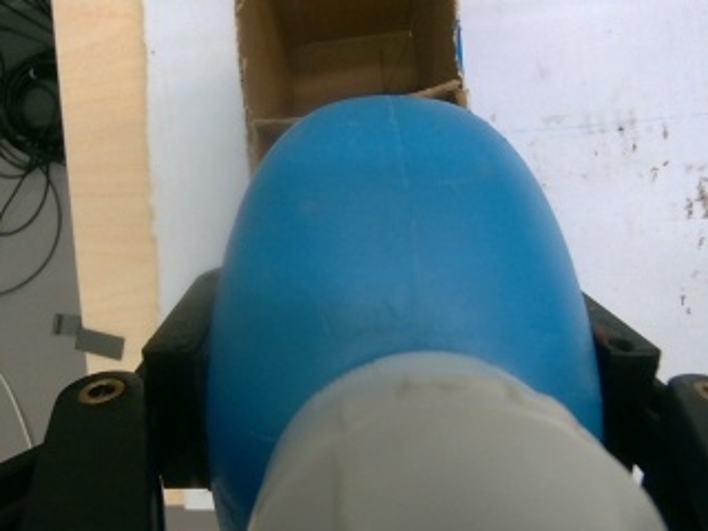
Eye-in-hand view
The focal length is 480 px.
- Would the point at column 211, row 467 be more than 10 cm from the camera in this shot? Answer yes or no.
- No
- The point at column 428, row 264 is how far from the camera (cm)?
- Estimated at 7.3 cm.
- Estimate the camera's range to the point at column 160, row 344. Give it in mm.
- Somewhere near 75 mm.
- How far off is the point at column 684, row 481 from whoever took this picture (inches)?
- 2.4 in.
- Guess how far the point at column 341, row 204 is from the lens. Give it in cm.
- 7.8 cm or so.
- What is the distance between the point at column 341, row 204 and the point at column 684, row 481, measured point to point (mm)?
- Best guess: 59 mm.
